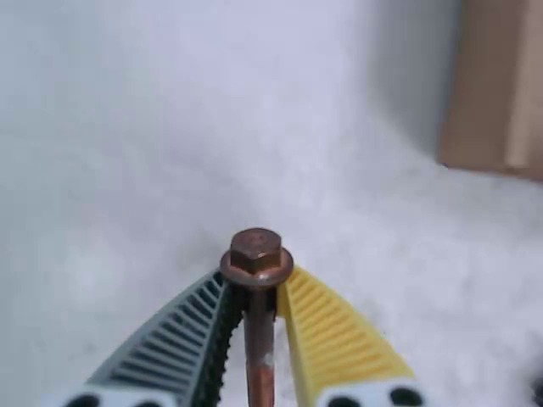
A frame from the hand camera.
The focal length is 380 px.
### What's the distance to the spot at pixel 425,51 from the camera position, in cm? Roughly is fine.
15cm.

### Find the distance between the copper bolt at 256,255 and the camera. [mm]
Looks like 108mm.

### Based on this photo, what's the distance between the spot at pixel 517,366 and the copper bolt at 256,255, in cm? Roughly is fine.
Roughly 14cm.

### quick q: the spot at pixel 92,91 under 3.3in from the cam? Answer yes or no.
no

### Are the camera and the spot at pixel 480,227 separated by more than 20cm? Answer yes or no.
no

